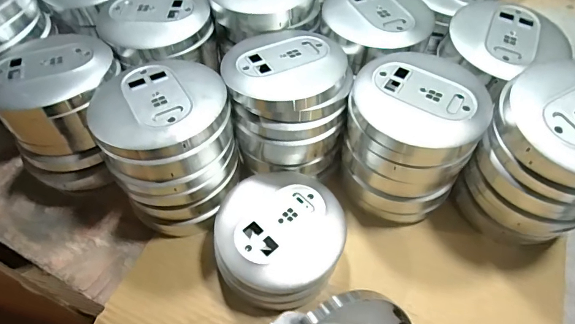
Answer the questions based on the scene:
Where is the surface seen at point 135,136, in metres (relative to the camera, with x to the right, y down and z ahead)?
(-0.137, -0.023, 0.344)

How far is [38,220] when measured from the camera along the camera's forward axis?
1.566 ft

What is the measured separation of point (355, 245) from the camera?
1.471ft

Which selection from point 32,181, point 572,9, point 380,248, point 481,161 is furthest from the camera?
point 572,9

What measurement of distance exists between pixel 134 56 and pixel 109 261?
244 mm

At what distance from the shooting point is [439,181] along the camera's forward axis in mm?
421

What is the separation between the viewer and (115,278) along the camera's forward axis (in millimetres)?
431

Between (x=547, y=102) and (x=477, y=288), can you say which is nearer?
(x=547, y=102)

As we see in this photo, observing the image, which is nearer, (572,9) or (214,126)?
(214,126)

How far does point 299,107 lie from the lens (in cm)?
40.8

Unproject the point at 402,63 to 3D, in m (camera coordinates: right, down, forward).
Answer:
(0.122, -0.104, 0.403)

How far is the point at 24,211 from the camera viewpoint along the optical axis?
0.484 m

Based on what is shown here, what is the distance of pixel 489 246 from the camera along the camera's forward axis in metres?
0.446

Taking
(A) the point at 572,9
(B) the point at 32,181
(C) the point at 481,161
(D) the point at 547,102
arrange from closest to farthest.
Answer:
1. (D) the point at 547,102
2. (C) the point at 481,161
3. (B) the point at 32,181
4. (A) the point at 572,9

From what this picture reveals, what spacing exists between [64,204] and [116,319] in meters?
0.179

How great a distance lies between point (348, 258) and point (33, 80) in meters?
0.389

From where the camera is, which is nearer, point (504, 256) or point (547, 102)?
point (547, 102)

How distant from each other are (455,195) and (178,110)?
13.46 inches

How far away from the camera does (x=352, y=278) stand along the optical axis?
425mm

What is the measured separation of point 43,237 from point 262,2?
0.392 metres

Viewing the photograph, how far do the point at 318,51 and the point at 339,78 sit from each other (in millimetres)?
41

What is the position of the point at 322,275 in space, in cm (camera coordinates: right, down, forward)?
(3.4, 11.0, 37.0)

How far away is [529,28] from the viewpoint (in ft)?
1.446
